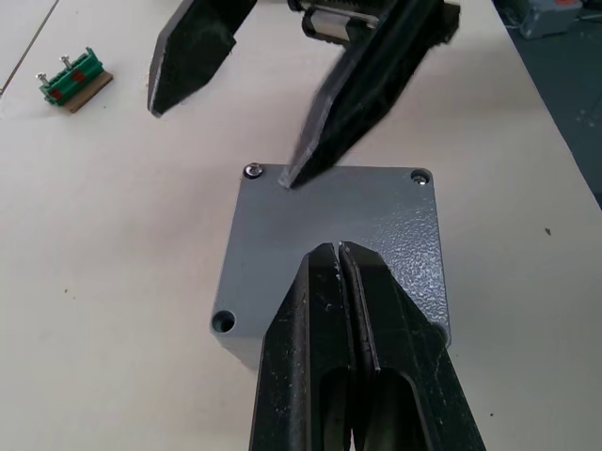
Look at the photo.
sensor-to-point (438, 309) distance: 11.0 cm
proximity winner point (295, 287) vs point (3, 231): point (295, 287)
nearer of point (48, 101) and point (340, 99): point (340, 99)
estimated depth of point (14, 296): 18.9 cm
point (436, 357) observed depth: 6.1 cm
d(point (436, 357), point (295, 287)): 3.2 cm
